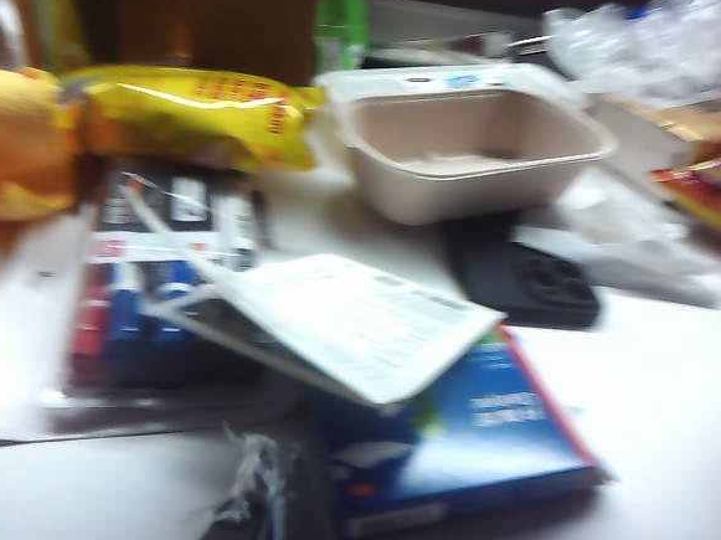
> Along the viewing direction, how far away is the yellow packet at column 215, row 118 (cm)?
Around 32.0 centimetres.
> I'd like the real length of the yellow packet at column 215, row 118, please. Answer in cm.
Around 13.7 centimetres.
